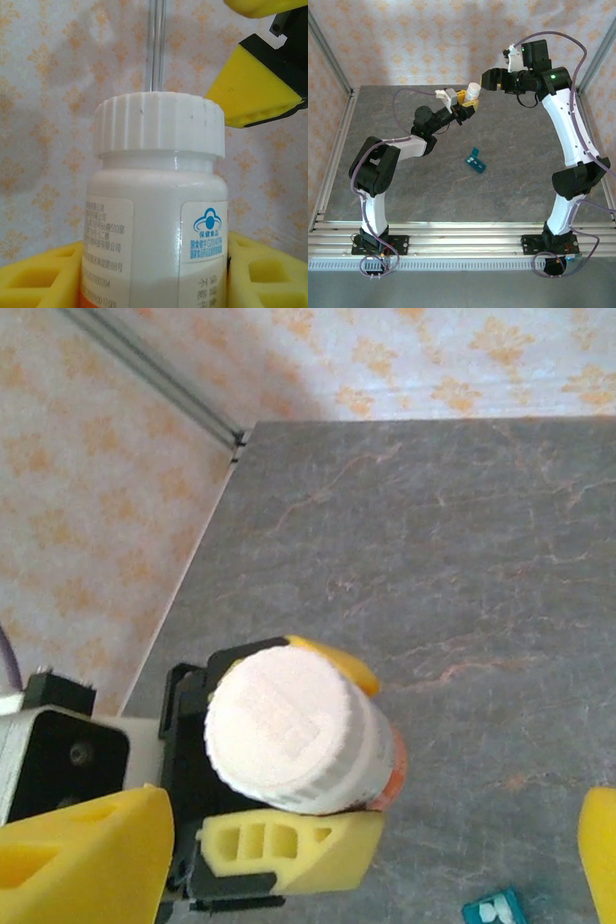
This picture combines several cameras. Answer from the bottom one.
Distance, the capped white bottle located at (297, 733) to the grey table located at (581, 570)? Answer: It comes to 38.2 centimeters.
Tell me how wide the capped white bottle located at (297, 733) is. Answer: That'd be about 4.0 centimeters.
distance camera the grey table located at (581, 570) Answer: Close to 44.9 centimeters.
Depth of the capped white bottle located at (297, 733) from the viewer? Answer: Close to 13.2 centimeters.
